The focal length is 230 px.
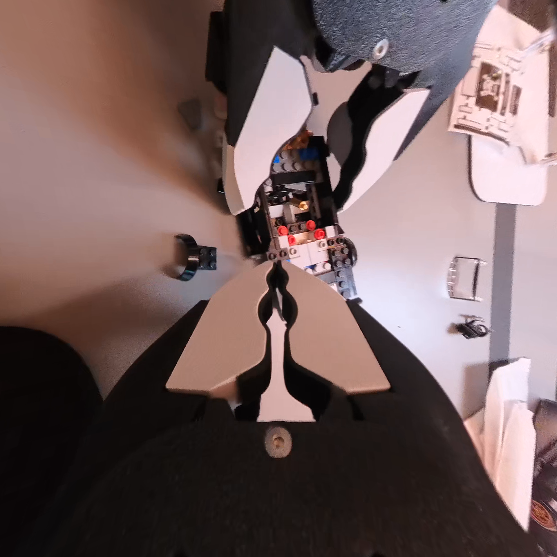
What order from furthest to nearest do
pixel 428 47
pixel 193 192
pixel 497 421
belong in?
pixel 497 421 → pixel 193 192 → pixel 428 47

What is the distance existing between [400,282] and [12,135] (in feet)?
0.976

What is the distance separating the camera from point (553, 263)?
1.164 ft

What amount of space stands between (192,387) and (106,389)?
0.392 feet

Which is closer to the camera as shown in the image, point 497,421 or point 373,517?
point 373,517

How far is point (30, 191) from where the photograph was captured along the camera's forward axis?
5.01 inches

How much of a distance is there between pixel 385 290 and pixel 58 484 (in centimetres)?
26.2

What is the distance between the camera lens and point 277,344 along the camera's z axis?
0.187 m

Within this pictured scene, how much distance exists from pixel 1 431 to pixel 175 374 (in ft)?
0.392

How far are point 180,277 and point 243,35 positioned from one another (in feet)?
0.396

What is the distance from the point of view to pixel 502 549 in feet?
0.123

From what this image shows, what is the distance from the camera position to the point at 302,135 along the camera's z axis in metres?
0.160

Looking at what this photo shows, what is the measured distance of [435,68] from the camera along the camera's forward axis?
0.104 m

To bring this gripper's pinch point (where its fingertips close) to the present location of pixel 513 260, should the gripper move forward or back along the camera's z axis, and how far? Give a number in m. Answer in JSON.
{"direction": "forward", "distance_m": 0.169}

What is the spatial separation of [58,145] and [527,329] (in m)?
0.539

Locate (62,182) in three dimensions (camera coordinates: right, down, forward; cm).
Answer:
(-12.3, -5.5, 13.2)

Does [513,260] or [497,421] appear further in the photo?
[513,260]

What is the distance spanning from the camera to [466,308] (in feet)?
0.913

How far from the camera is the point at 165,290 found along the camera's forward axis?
0.154 meters

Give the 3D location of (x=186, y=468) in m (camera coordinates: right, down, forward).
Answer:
(-0.018, 0.037, 0.045)

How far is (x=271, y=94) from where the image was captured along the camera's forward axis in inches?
3.75

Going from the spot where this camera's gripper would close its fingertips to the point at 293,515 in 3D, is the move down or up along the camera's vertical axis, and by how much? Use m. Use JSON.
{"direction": "down", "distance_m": 0.049}

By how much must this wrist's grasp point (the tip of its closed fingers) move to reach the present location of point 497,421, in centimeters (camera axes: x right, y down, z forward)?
(24.7, 16.9, 11.8)

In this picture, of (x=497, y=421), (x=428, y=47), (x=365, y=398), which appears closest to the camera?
(x=365, y=398)

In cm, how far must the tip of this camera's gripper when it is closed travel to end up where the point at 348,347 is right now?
7.9

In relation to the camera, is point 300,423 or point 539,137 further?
point 539,137

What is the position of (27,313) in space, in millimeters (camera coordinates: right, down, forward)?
(-138, 19, 128)
